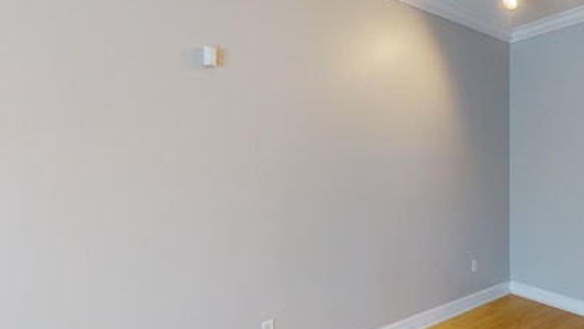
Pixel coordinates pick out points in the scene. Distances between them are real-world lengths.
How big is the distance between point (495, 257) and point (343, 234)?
1891 mm

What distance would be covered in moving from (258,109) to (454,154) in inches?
71.8

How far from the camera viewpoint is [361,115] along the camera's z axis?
2.54 m

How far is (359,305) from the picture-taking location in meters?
2.48

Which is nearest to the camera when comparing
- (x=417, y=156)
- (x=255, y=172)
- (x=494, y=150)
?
(x=255, y=172)

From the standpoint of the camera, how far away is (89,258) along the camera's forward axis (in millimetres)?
1777

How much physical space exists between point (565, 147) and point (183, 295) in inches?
128

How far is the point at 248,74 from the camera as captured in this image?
2.15 metres

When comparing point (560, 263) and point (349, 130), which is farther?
point (560, 263)

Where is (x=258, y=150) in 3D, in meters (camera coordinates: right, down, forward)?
(-0.17, -0.07, 2.16)

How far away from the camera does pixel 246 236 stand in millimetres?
2117

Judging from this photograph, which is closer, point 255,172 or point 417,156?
point 255,172

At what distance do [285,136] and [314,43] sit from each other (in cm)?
62

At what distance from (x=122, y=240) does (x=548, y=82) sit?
3540mm

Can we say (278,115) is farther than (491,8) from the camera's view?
No

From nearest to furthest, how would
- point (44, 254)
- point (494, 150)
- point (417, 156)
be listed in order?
point (44, 254) → point (417, 156) → point (494, 150)

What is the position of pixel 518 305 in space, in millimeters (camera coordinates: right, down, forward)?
(2108, 1310, 3071)

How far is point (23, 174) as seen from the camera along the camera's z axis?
1695 mm

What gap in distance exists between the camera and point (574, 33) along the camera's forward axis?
294 cm

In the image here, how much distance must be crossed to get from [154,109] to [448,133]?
7.41 ft

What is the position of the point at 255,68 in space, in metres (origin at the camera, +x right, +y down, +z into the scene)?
(-0.18, -0.52, 2.17)

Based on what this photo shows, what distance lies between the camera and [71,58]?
1786mm

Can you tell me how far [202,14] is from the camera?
2054 mm
